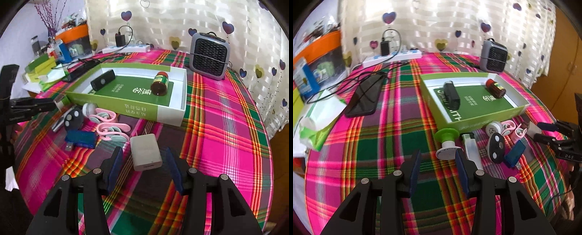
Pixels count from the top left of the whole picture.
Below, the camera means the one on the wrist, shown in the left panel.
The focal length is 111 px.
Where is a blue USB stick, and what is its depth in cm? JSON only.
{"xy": [80, 138], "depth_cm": 14.1}
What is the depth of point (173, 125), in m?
0.164
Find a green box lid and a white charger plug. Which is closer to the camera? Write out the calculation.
Green box lid: pixel (116, 104), depth ≈ 16.8 cm
White charger plug: pixel (145, 153), depth ≈ 11.9 cm
Depths: 11.9 < 16.8
Closer to the camera: white charger plug
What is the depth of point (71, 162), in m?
0.130
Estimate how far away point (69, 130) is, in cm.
14.9
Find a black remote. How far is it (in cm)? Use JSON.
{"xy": [73, 117], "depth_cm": 16.3}
